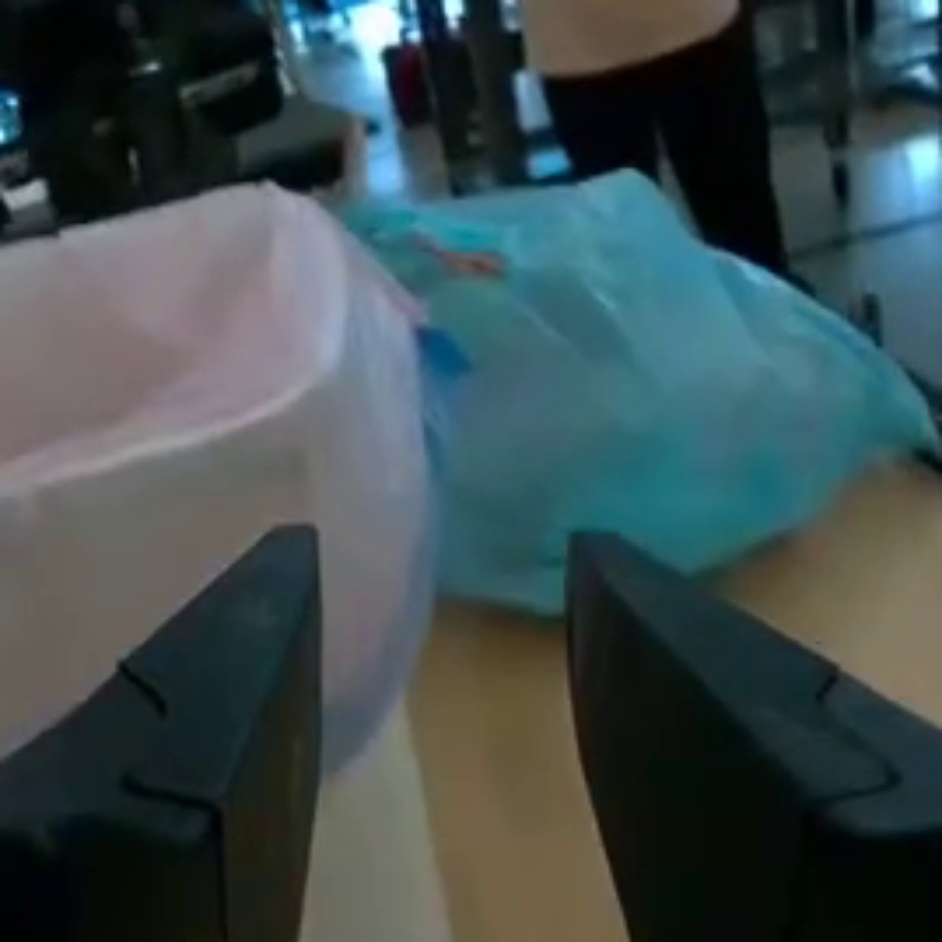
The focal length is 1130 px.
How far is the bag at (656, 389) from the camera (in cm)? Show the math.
Actual size ≈ 22.5 cm
Endpoints: (603, 175), (701, 566)
Size in the image = √((701 − 603)² + (566 − 175)²) = 403 px
Depth = focal length × actual size / size in the image = 1130 × 22.5 / 403 = 63.1 cm
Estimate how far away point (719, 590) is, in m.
0.642
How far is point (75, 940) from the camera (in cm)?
3.9
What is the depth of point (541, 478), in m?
0.608
